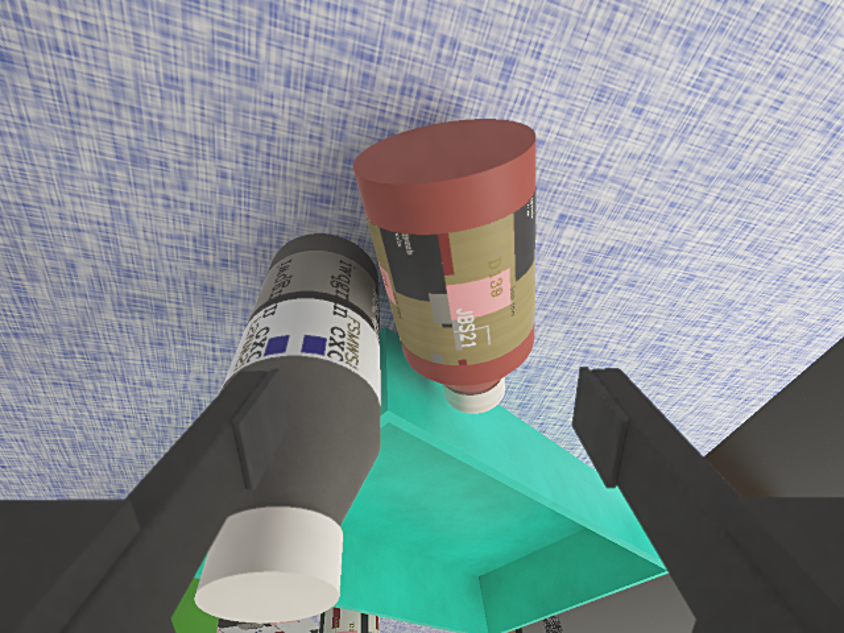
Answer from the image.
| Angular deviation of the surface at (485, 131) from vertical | 0° |
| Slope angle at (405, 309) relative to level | 51° |
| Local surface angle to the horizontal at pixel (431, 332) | 30° |
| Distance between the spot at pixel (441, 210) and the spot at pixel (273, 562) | 9 cm |
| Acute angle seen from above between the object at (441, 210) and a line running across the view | 80° |
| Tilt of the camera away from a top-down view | 38° |
